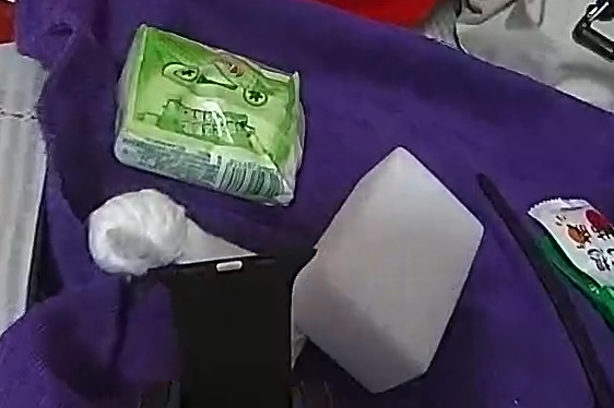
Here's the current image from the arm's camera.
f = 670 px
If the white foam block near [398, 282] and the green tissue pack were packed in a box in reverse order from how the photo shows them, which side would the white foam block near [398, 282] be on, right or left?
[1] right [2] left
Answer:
[2] left
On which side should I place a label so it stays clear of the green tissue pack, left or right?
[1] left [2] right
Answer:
[2] right
